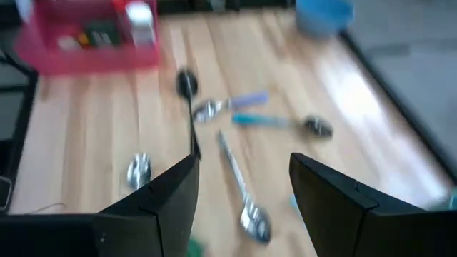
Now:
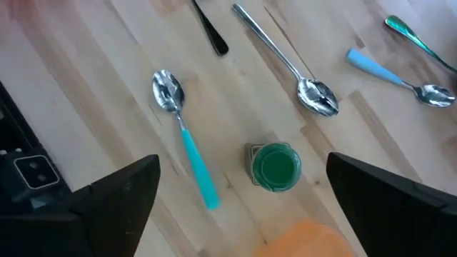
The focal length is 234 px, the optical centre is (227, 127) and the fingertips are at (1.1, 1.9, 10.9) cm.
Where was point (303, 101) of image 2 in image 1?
[242, 223]
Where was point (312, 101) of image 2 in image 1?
[249, 224]
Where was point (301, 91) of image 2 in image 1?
[244, 213]
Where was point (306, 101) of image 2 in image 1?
[245, 222]
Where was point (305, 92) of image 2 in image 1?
[247, 213]
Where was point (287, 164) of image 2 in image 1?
out of view
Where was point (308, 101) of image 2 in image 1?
[247, 222]
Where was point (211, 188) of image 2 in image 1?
out of view
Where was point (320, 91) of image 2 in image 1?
[258, 214]
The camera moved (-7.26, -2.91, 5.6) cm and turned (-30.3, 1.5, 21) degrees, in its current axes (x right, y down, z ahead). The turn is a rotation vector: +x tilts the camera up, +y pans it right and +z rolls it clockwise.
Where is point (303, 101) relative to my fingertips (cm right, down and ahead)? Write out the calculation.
Match in image 1: (242, 223)
Lens distortion: small
Corrected for the turn = (242, 223) rotated by (30.3, -1.5, -21) degrees = (244, 87)
Disparity in x = 244 - 303 = -59 px
Pixels from centre = 244 - 227 = 17 px
Depth = (focal length * move right - pixels from centre * move ahead) / disparity = (234 * (-7.26) - 17 * 5.6) / (-59) = (-1698.84 - 95.2) / (-59) = -1794.04 / (-59) = 30.4 cm
Right of the camera = (x - centre x) * depth / focal length = (303 - 227) * 30.4 / 234 = 9.9 cm
Down from the camera = (y - centre y) * depth / focal length = (101 - 127) * 30.4 / 234 = -3.4 cm
From the fingertips = (right, down, depth) - fingertips = (9.9, -3.4, 30.4) - (1.1, 1.9, 10.9) = (8.8, -5.3, 19.5) cm
If I closed now, would that point be between the fingertips? no
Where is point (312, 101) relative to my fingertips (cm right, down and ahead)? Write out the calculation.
Match in image 1: (249, 224)
Lens distortion: small
Corrected for the turn = (249, 224) rotated by (30.3, -1.5, -21) degrees = (251, 85)
Disparity in x = 251 - 312 = -61 px
Pixels from centre = 251 - 227 = 24 px
Depth = (focal length * move right - pixels from centre * move ahead) / disparity = (234 * (-7.26) - 24 * 5.6) / (-61) = (-1698.84 - 134.4) / (-61) = -1833.24 / (-61) = 30.1 cm
Right of the camera = (x - centre x) * depth / focal length = (312 - 227) * 30.1 / 234 = 10.9 cm
Down from the camera = (y - centre y) * depth / focal length = (101 - 127) * 30.1 / 234 = -3.3 cm
From the fingertips = (right, down, depth) - fingertips = (10.9, -3.3, 30.1) - (1.1, 1.9, 10.9) = (9.8, -5.2, 19.2) cm
If I closed now, would that point be between the fingertips? no
